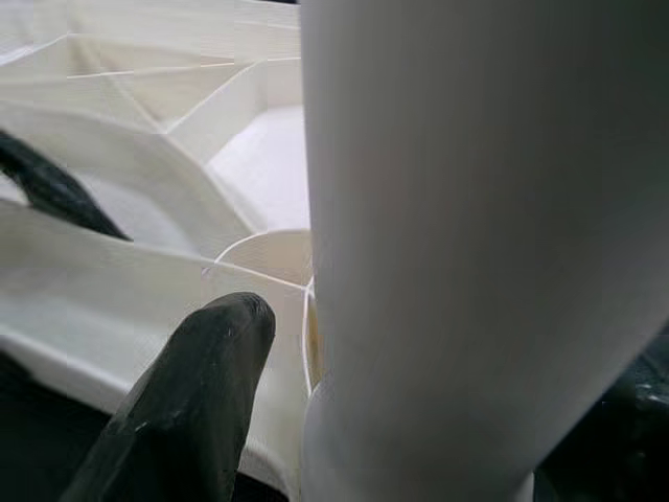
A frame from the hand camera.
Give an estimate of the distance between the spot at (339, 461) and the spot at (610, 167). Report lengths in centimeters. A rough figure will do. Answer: Approximately 6 centimeters
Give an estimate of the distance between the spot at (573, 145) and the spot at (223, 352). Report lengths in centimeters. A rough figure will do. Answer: Approximately 6 centimeters
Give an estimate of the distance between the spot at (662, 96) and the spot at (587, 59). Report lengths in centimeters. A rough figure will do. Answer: Approximately 2 centimeters
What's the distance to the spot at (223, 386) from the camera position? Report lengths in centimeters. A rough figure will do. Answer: Approximately 7 centimeters
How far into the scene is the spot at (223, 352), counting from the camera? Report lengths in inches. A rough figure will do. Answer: Approximately 3 inches
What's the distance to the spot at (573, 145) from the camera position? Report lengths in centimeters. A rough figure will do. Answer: Approximately 5 centimeters
